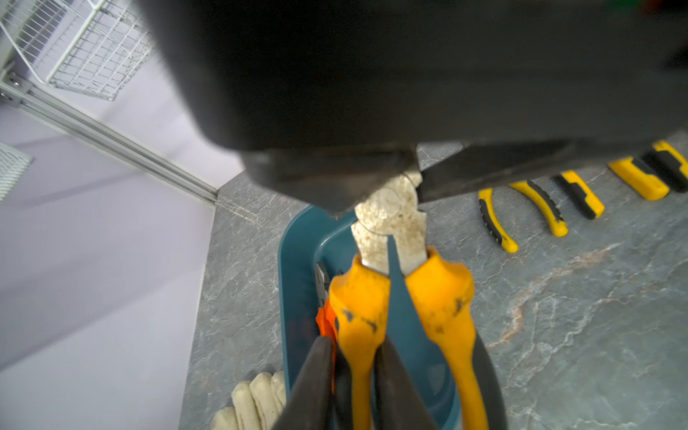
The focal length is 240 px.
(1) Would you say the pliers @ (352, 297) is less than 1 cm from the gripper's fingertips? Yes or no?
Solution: No
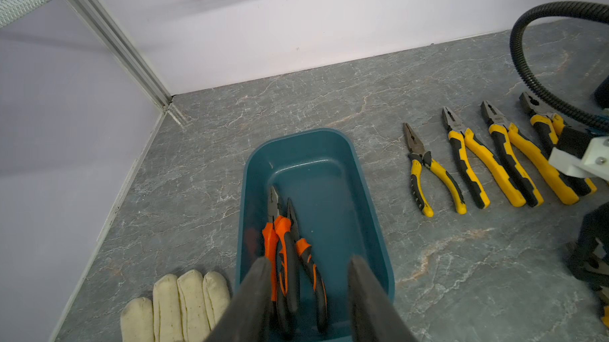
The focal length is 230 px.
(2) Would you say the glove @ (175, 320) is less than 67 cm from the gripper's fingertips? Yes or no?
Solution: Yes
